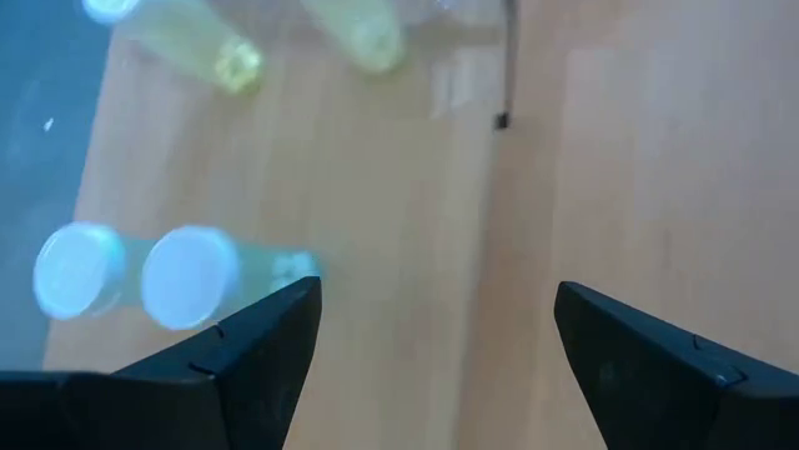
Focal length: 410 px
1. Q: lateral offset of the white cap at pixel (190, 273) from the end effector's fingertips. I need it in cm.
6.7 centimeters to the left
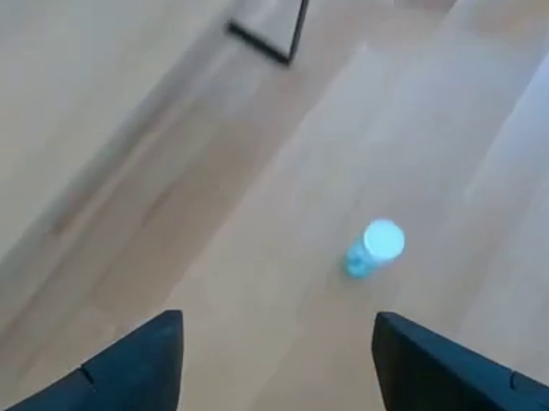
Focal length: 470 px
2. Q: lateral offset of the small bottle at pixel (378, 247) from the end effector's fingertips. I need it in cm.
8.0 centimeters to the right
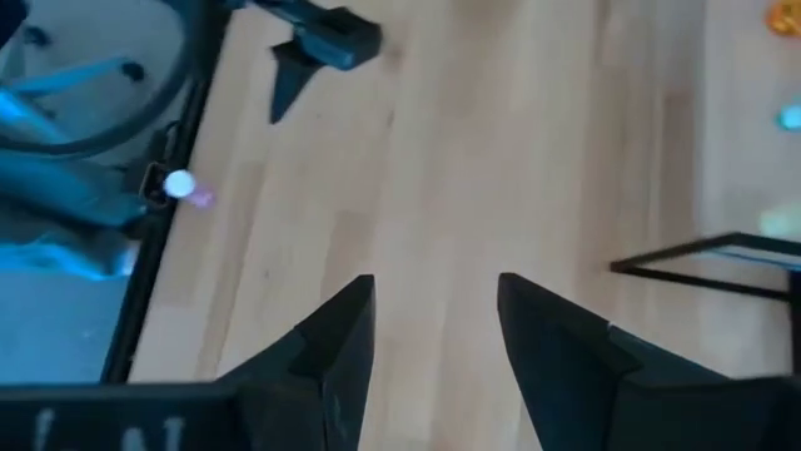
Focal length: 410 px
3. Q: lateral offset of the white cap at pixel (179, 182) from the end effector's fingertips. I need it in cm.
24.2 centimeters to the left
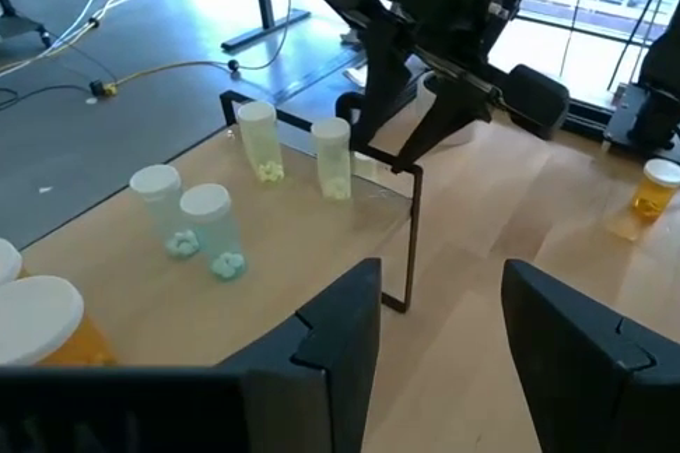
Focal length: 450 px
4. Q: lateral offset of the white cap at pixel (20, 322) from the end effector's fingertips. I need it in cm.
17.4 centimeters to the left
